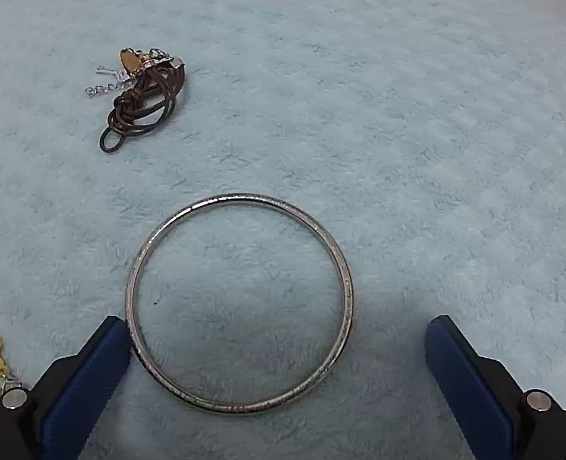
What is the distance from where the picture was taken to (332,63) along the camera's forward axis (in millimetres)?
162

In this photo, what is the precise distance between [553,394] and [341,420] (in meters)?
0.079

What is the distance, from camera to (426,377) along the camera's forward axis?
3.85 inches

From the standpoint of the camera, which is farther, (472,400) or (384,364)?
(384,364)

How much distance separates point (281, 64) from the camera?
160 mm

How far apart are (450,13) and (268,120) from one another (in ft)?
0.571

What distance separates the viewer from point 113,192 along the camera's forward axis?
12.4cm

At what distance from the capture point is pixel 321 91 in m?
0.152

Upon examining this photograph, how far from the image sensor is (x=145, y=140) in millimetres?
136

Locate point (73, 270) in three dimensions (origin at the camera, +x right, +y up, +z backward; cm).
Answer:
(-7.1, -1.4, -10.9)

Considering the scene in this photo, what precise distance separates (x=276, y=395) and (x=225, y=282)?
0.038 metres

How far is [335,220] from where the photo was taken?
0.400 ft

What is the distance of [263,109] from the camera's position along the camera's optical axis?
0.477 feet

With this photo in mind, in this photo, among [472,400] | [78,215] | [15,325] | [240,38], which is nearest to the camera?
[472,400]

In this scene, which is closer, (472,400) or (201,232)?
(472,400)

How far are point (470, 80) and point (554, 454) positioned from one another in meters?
0.177

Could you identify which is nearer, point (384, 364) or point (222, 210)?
point (384, 364)

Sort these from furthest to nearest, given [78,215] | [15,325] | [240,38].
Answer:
[240,38] > [78,215] > [15,325]

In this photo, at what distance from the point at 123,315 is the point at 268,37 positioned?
0.150 metres

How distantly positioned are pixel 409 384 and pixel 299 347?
0.035 metres

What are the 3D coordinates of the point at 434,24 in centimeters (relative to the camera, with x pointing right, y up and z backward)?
(9.7, 13.1, -19.2)

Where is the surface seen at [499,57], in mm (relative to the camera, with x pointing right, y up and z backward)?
(136, 107, -181)

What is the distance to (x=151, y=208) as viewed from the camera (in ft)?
0.399
